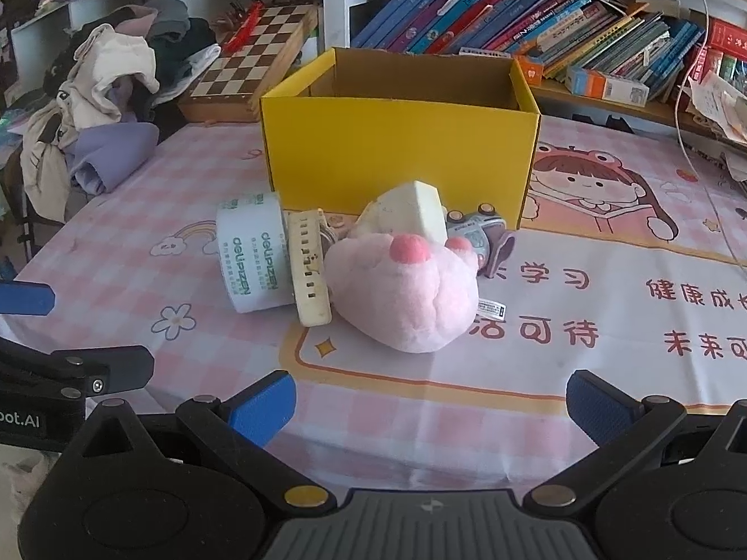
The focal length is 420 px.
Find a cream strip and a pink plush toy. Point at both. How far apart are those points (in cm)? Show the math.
Cream strip: pixel (310, 269), depth ≈ 25.4 cm
Pink plush toy: pixel (407, 294), depth ≈ 23.1 cm
Difference in the image plane ≈ 6.3 cm
Depth difference = 25.4 − 23.1 = 2.3 cm
Distance = √(difference in the image plane² + depth difference²) = √(6.3² + 2.3²) = 6.7 cm
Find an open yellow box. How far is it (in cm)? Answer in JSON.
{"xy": [399, 153], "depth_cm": 34.8}
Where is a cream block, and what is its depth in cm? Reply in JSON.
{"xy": [413, 209], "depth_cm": 30.6}
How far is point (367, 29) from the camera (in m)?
0.685
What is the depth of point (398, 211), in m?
0.314
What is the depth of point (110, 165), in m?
0.415
